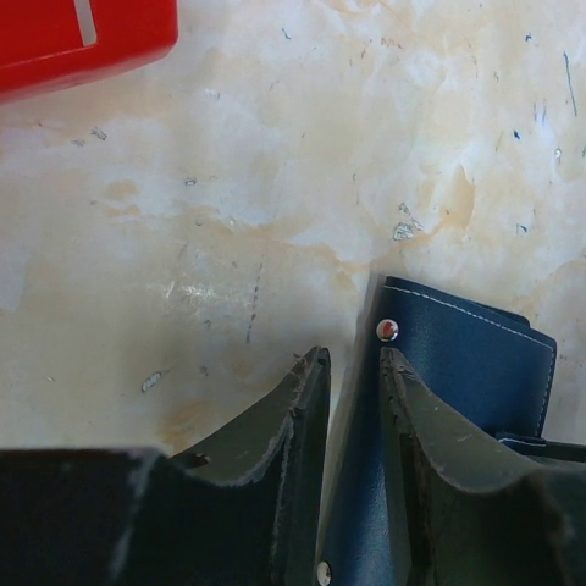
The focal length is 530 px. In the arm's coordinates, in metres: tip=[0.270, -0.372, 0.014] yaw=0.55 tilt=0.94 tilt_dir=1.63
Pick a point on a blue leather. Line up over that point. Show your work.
Blue leather: at (459, 368)
Going straight down, the gripper lands at: (333, 356)
Gap right in the picture ≈ 0.037 m
Gap up in the picture ≈ -0.005 m
Picture right, in the arm's axes = (cos(yaw), sin(yaw)) = (cos(0.55), sin(0.55)) = (0.853, 0.523)
Picture up, in the arm's axes = (-sin(yaw), cos(yaw)) = (-0.523, 0.853)
Move = gap right * picture right + gap up * picture up = 0.037 * (0.853, 0.523) + (-0.005) * (-0.523, 0.853) = (0.034, 0.015) m
Goal = tip + move = (0.270, -0.372) + (0.034, 0.015) = (0.304, -0.357) m
Distance to move = sqrt(0.034^2 + 0.015^2) = 0.037 m
Lined up to begin with (within 0.02 m)? 0.037 >= 0.02, so no
